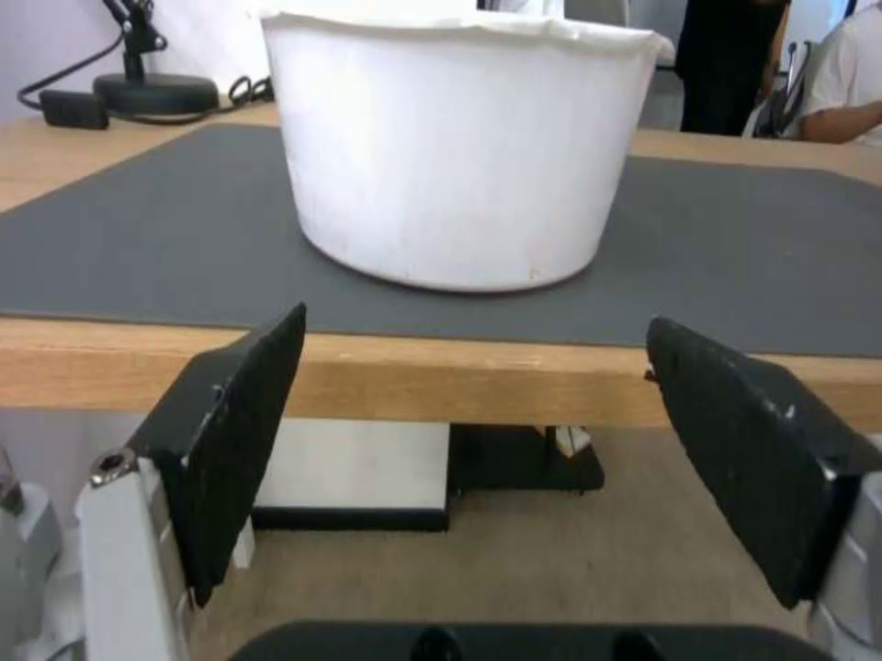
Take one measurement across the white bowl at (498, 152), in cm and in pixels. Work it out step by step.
Real size: about 17.9 cm
Endpoints: (283, 137), (623, 162)
Size in the image = sqrt((623 - 283)^2 + (162 - 137)^2) = 341 px
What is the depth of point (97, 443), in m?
0.94
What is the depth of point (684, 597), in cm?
101.8
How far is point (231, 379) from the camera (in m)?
0.10
